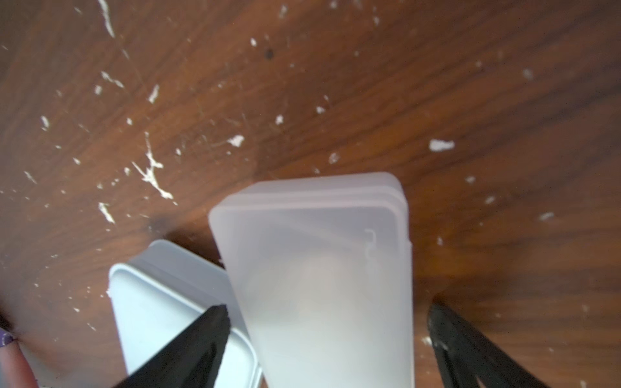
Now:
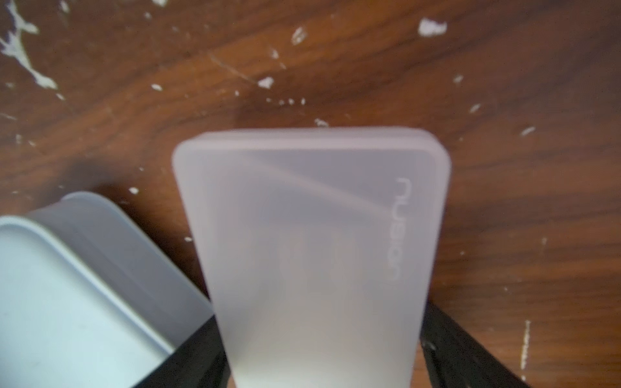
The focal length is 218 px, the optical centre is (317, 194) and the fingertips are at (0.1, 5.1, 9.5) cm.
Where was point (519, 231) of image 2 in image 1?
[555, 299]
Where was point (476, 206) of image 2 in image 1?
[505, 277]
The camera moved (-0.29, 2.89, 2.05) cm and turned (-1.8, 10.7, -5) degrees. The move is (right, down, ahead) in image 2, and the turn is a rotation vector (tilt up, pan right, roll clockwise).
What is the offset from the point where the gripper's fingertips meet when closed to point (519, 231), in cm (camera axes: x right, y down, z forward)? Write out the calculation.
Same point in image 1: (555, 299)
Lens distortion: small, but non-square pixels can throw off triangulation
Depth: about 7.8 cm
Right of the camera = (x - centre x) * depth / focal length = (519 - 317) * 7.8 / 218 = 7.2 cm
Down from the camera = (y - centre y) * depth / focal length = (231 - 194) * 7.8 / 218 = 1.3 cm
Offset = (right, down, depth) - fingertips = (7.2, 1.3, 7.8) - (0.1, 5.1, 9.5) = (7.1, -3.8, -1.7) cm
If I closed now, would that point be between the fingertips? no
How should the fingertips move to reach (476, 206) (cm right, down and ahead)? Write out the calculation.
Same point in image 1: (505, 277)
Lens distortion: small
Without the rotation = (505, 277) rotated by (1.8, -10.7, 5) degrees = (435, 272)
Parallax in y = 272 - 206 = 66 px
Pixels from centre = 272 - 194 = 78 px
Depth = (focal length * move down - pixels from centre * move ahead) / parallax = (218 * 2.89 - 78 * 2.05) / 66 = (630.02 - 159.9) / 66 = 470.12 / 66 = 7.1 cm
Right of the camera = (x - centre x) * depth / focal length = (476 - 317) * 7.1 / 218 = 5.2 cm
Down from the camera = (y - centre y) * depth / focal length = (206 - 194) * 7.1 / 218 = 0.4 cm
Offset = (right, down, depth) - fingertips = (5.2, 0.4, 7.1) - (0.1, 5.1, 9.5) = (5.1, -4.7, -2.4) cm
If I closed now, would that point be between the fingertips? no
